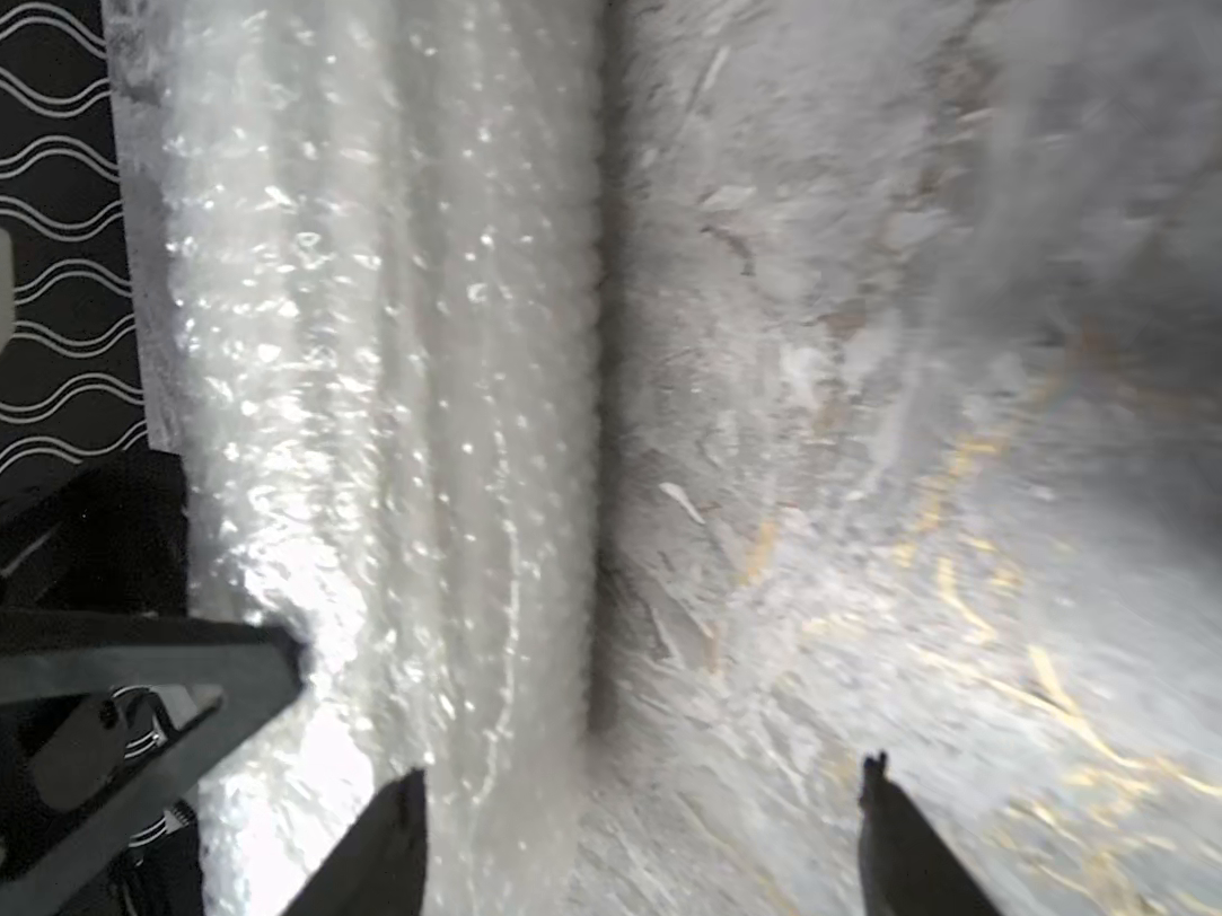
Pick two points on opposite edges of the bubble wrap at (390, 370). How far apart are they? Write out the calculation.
Real size ≈ 8.8 cm
Edges: (183, 370), (595, 370)
Size in pixels = 595 − 183 = 412 px
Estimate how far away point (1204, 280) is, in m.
0.112
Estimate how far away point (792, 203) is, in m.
0.157
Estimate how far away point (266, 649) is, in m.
0.154
